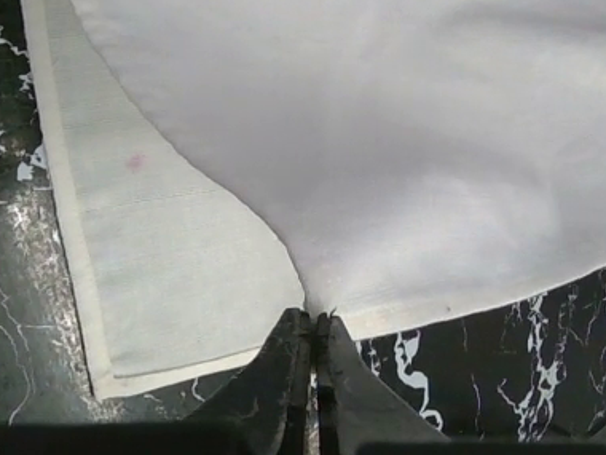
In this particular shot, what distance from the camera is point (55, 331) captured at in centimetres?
28.1

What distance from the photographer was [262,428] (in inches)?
3.07

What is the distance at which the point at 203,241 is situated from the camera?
31.2 cm

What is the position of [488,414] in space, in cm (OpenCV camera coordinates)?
(14.8, 14.8, 48.4)

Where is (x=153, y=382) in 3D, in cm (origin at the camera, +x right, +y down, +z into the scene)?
(-7.4, 7.8, 31.2)

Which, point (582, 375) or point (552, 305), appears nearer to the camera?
point (552, 305)

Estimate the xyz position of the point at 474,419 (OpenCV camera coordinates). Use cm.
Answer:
(13.3, 14.9, 47.4)

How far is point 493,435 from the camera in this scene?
49.3cm

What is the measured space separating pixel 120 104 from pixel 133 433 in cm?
26.1

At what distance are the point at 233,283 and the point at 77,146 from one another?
0.104m

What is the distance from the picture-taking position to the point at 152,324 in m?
0.306

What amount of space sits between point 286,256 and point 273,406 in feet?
0.836

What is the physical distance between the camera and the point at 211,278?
0.319m

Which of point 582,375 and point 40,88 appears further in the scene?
point 582,375

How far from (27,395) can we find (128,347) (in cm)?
4.8

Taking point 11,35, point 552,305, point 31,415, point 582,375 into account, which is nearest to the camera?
point 11,35

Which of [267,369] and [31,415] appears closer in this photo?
[267,369]

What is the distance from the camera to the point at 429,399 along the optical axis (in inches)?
17.29

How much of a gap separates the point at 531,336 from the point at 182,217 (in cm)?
32.4

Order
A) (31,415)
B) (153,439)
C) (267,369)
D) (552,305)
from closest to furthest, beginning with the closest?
1. (153,439)
2. (267,369)
3. (31,415)
4. (552,305)

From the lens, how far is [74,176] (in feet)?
0.895

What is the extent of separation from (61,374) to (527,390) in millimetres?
377

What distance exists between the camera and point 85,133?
0.272m
